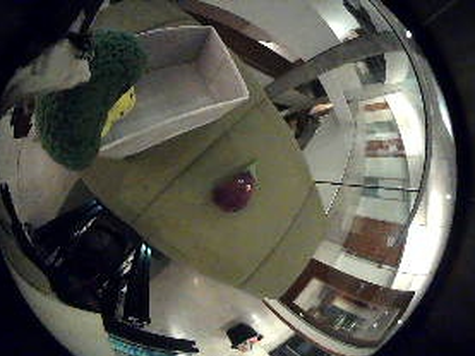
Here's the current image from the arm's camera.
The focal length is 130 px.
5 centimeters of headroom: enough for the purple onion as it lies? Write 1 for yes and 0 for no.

0

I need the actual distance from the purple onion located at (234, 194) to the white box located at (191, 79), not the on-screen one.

38.6 centimeters

